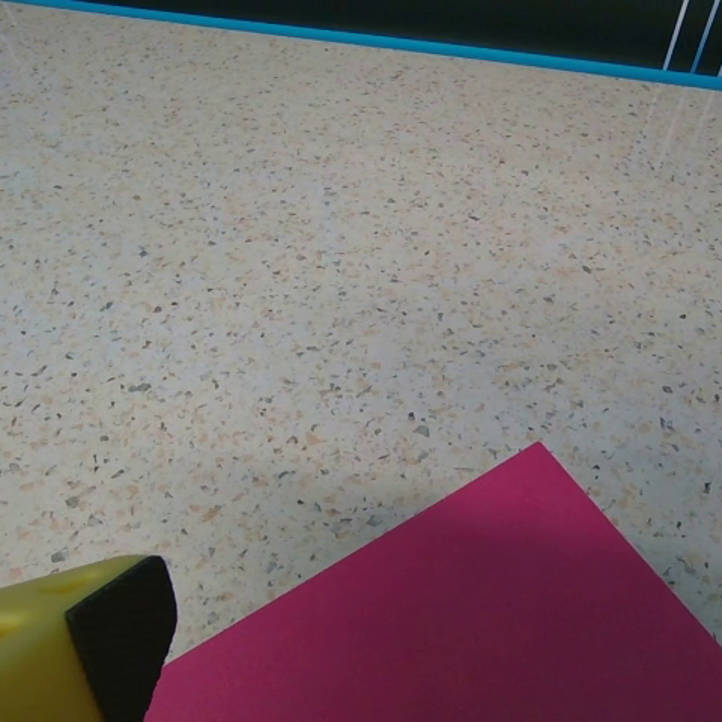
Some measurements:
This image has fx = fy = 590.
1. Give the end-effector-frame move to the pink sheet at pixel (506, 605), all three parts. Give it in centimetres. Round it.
Right 2 cm; down 6 cm; forward 5 cm.
